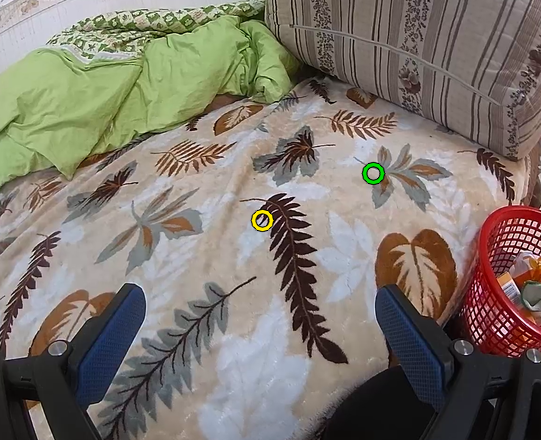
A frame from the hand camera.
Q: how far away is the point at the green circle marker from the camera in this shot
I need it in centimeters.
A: 39.2 cm
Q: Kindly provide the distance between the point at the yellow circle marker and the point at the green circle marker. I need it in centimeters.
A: 17.8 cm
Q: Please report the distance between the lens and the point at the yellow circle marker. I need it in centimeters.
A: 34.5 cm
